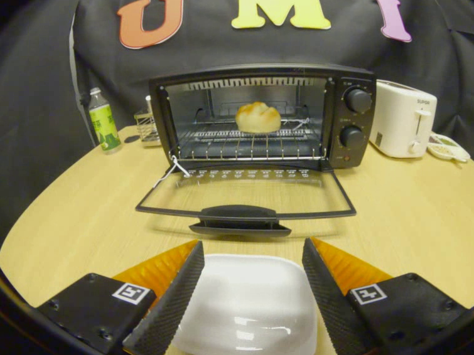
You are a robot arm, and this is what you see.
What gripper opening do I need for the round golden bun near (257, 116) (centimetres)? 7.3
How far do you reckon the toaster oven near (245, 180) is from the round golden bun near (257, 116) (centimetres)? 12.0
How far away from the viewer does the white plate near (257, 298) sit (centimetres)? 14.9
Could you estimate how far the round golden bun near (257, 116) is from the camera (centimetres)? 31.3
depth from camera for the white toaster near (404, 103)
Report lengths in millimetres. 291
